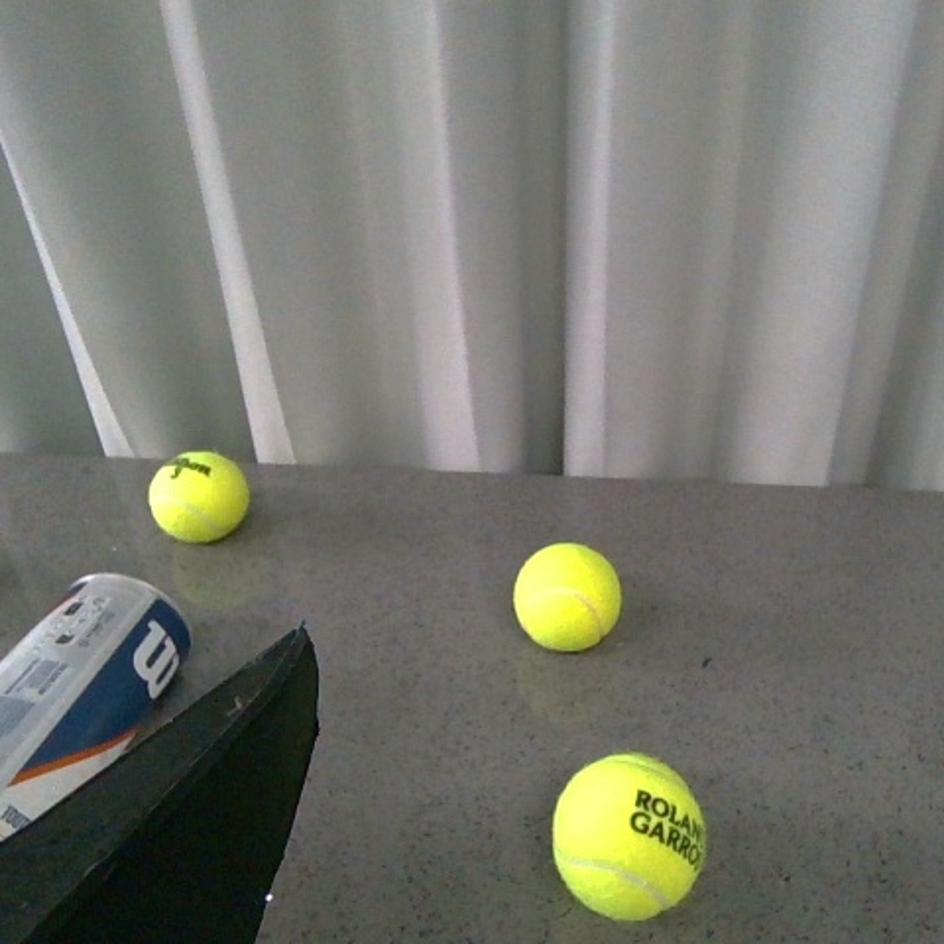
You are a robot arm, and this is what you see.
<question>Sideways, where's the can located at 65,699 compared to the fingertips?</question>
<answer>25 cm left</answer>
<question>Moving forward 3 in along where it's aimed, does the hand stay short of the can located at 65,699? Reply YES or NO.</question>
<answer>YES</answer>
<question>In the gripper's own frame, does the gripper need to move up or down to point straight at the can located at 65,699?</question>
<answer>down</answer>
